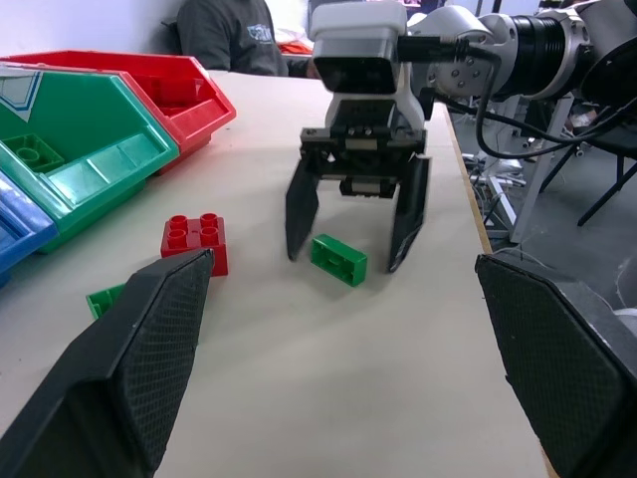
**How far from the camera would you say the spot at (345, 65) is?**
197 mm

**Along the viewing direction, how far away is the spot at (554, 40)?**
264 mm

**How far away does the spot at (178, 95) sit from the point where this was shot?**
400 mm

